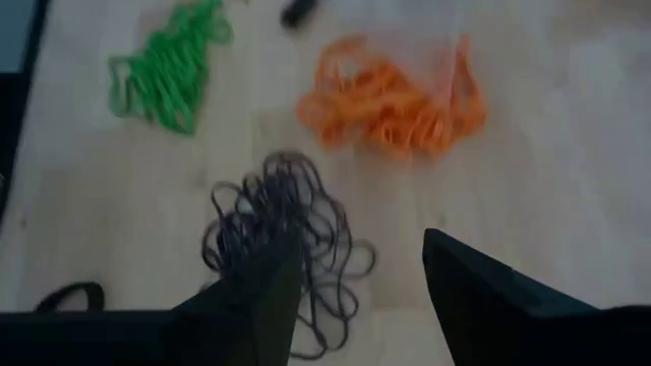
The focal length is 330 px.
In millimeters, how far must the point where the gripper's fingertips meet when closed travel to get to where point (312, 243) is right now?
147

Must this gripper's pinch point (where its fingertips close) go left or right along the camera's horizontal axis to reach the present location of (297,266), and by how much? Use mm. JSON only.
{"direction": "left", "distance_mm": 19}

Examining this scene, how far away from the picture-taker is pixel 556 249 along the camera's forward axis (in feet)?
0.745

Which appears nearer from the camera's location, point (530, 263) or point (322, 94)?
point (530, 263)

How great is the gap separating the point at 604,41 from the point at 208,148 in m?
0.344

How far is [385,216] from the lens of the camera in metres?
0.251

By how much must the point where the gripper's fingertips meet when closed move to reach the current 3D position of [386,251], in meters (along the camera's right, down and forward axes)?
(0.032, 0.031, 0.135)

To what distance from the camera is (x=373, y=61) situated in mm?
291

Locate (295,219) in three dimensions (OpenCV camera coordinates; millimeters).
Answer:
(-26, 27, 259)

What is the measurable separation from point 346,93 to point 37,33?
1.205ft

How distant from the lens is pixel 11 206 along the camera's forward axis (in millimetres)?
304

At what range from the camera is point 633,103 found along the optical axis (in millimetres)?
249

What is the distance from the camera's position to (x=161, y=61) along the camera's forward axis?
11.67 inches

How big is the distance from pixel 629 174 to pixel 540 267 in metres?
0.096

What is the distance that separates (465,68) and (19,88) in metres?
0.446

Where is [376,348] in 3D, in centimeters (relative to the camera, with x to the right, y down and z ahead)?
(3.3, 11.2, 22.5)

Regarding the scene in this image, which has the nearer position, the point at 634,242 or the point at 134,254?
the point at 634,242

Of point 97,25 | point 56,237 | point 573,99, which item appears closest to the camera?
point 573,99

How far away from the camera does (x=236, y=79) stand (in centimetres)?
30.9

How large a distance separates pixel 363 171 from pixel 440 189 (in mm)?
61

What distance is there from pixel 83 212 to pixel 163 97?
0.412 feet

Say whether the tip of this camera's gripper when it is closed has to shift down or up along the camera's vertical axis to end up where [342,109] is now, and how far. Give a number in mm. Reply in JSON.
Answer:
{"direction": "up", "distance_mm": 76}

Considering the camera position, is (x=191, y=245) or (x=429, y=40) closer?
(x=191, y=245)

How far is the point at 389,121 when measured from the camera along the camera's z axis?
0.247 m

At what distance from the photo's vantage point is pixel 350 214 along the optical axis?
10.07 inches

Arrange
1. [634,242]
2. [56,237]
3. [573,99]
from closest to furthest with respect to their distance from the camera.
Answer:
[634,242], [573,99], [56,237]

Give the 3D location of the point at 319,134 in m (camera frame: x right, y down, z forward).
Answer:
(-0.007, -0.042, 0.276)
